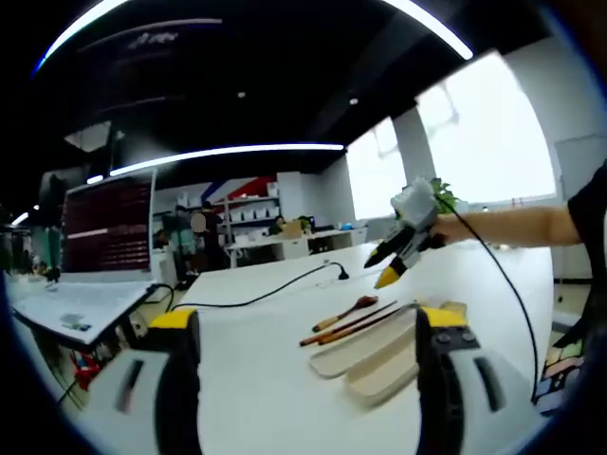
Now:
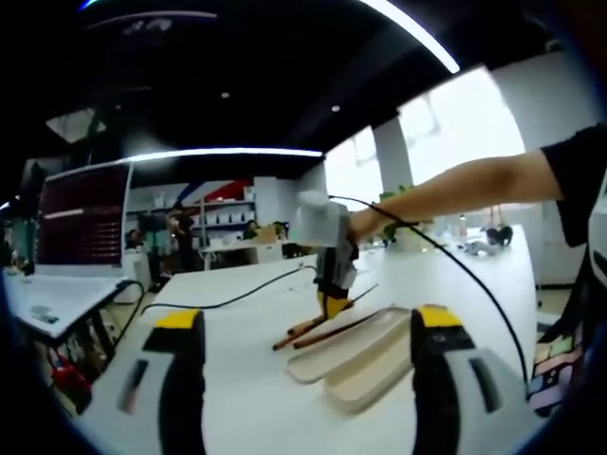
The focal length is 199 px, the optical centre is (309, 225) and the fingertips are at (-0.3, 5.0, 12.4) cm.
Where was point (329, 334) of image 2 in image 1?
[352, 331]
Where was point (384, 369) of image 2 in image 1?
[403, 364]
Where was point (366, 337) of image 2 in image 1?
[388, 334]
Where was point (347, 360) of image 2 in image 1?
[368, 356]
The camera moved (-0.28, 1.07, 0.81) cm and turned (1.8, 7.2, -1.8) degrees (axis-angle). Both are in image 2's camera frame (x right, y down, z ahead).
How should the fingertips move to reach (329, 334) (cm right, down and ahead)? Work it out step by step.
Match in image 1: (352, 331)
Lens distortion: too large to triangulate
Estimated depth ≈ 28.5 cm
Right of the camera ≈ 3.2 cm
Down from the camera ≈ 17.7 cm
From the fingertips = (right, down, depth) - fingertips = (3.2, 17.7, 28.5) - (-0.3, 5.0, 12.4) = (3.5, 12.7, 16.1) cm
If I closed now, would that point be between the fingertips? no
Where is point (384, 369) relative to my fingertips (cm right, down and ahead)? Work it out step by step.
Match in image 1: (403, 364)
Lens distortion: too large to triangulate
Estimated depth ≈ 17.7 cm
Right of the camera ≈ 8.9 cm
Down from the camera ≈ 17.1 cm
From the fingertips = (right, down, depth) - fingertips = (8.9, 17.1, 17.7) - (-0.3, 5.0, 12.4) = (9.2, 12.1, 5.3) cm
If I closed now, would that point be between the fingertips? no
